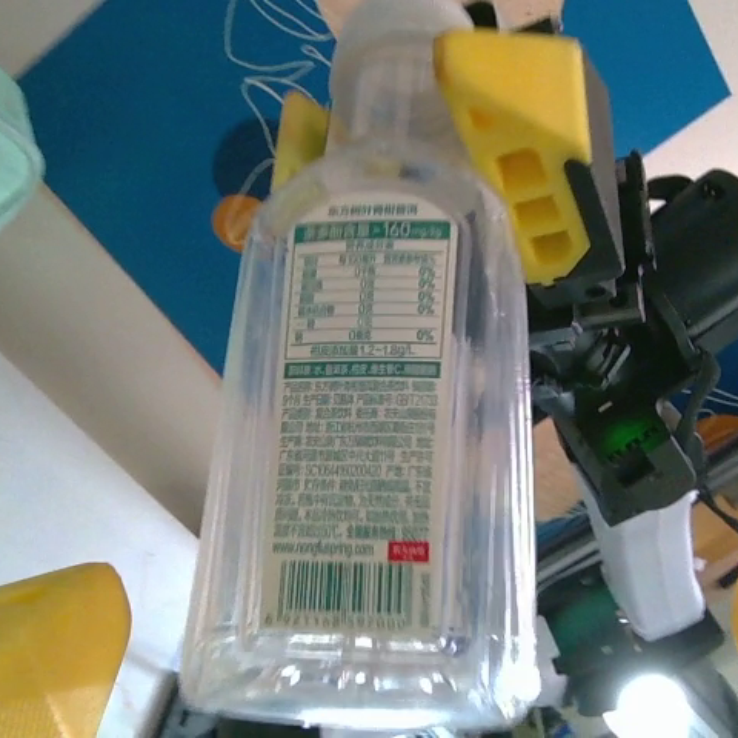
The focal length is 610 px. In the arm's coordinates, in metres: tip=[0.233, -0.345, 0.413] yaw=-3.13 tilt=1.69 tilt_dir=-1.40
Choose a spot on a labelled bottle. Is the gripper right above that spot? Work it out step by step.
Labelled bottle: pixel (371, 415)
Spot straight below the gripper: (427, 593)
Error right in the picture ≈ -0.026 m
Error up in the picture ≈ 0.011 m
Picture right, in the arm's axes = (cos(yaw), sin(yaw)) = (cos(-3.13), sin(-3.13)) = (-1.000, -0.012)
Picture up, in the arm's axes = (-sin(yaw), cos(yaw)) = (0.012, -1.000)
Move = error right × picture right + error up × picture up = -0.026 × (-1.000, -0.012) + 0.011 × (0.012, -1.000) = (0.026, -0.011) m
New position = tip + move = (0.233, -0.345) + (0.026, -0.011) = (0.259, -0.356) m
Length of the move = √(0.026² + (-0.011)²) = 0.028 m
Lined up (within 0.02 m)? 0.028 ≥ 0.02, so no
